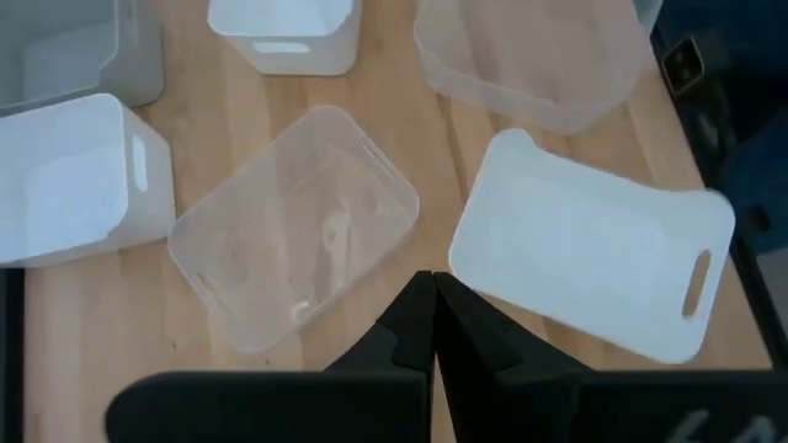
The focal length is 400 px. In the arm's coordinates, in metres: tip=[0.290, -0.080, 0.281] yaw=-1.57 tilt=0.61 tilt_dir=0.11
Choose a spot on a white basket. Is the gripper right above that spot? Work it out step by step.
White basket: pixel (293, 36)
Spot straight below the gripper: (430, 321)
Offset right in the picture ≈ -0.125 m
Offset up in the picture ≈ 0.260 m
Picture right, in the arm's axes = (cos(yaw), sin(yaw)) = (cos(-1.57), sin(-1.57)) = (0.001, -1.000)
Picture up, in the arm's axes = (-sin(yaw), cos(yaw)) = (1.000, 0.001)
Move = offset right × picture right + offset up × picture up = -0.125 × (0.001, -1.000) + 0.260 × (1.000, 0.001) = (0.260, 0.125) m
Goal = tip + move = (0.290, -0.080) + (0.260, 0.125) = (0.550, 0.045) m
Distance to move = √(0.260² + 0.125²) = 0.288 m
Lined up (within 0.02 m)? 0.288 ≥ 0.02, so no
